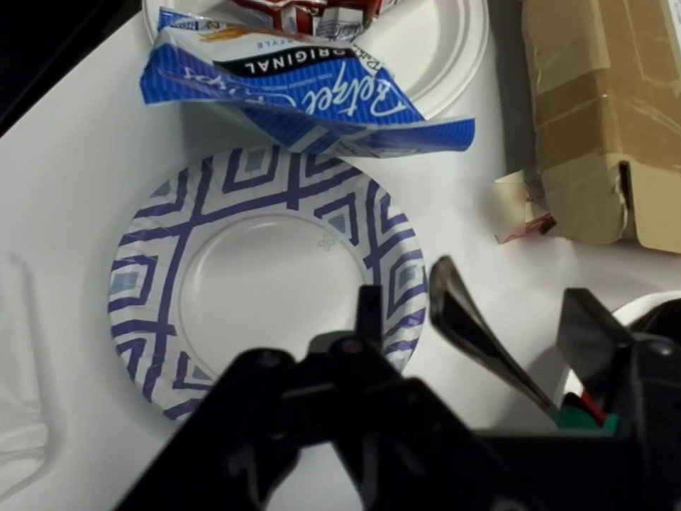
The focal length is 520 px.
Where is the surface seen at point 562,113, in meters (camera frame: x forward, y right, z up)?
(0.268, 0.117, 0.075)

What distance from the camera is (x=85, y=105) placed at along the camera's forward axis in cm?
31.9

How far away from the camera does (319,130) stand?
21.4cm

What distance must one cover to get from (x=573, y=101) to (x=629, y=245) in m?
0.105

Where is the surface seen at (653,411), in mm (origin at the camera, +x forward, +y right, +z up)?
(89, 56, -28)

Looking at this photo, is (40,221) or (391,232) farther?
(40,221)

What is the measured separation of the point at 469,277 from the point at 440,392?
0.068 meters

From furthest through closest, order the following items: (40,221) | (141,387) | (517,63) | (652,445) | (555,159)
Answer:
(517,63), (40,221), (555,159), (141,387), (652,445)

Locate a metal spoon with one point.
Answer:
(479, 333)

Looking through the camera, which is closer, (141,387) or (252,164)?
(141,387)

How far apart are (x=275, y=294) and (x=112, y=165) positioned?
12.1cm

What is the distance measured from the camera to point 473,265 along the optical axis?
30.0 centimetres

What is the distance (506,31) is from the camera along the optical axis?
36.3 centimetres

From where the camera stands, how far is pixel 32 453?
9.18 inches

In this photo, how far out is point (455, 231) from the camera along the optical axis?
1.008ft

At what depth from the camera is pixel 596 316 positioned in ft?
0.450

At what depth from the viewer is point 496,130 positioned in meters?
0.335

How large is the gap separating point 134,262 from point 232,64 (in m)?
0.103
